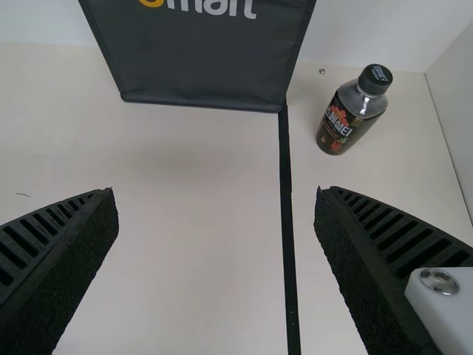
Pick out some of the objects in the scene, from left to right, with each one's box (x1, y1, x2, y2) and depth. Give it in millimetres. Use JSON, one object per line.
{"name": "black fabric bag", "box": [79, 0, 316, 112], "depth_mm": 428}
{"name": "plastic beverage bottle", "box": [316, 64, 393, 155], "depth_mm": 395}

